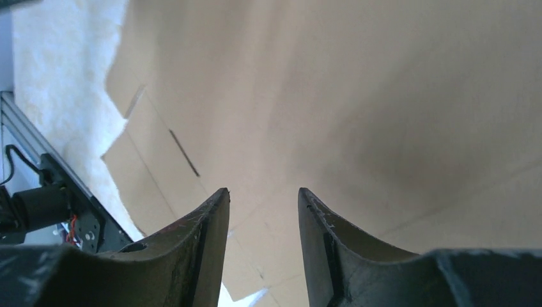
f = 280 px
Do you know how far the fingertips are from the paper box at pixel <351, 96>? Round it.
9 cm.

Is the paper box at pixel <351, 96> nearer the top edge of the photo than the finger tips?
Yes.

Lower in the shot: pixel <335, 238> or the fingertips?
Pixel <335, 238>.

